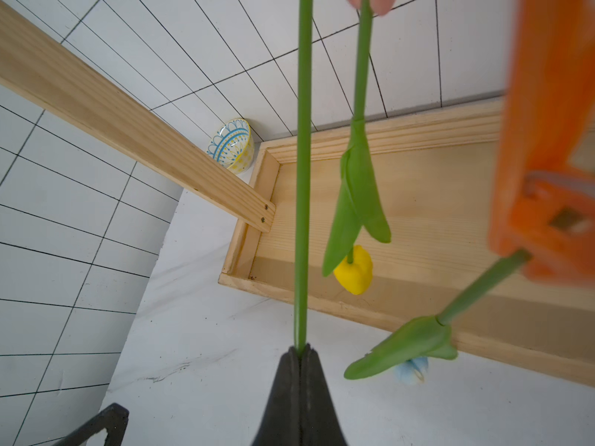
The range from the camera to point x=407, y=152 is 34 centimeters.
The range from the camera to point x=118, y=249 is 57 centimeters.
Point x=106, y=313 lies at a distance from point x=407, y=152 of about 67 centimeters.
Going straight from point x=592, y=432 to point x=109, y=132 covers 46 centimeters.
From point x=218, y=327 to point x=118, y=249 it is 33 centimeters.
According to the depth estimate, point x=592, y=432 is 19 centimeters from the camera.
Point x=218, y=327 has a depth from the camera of 41 centimeters.
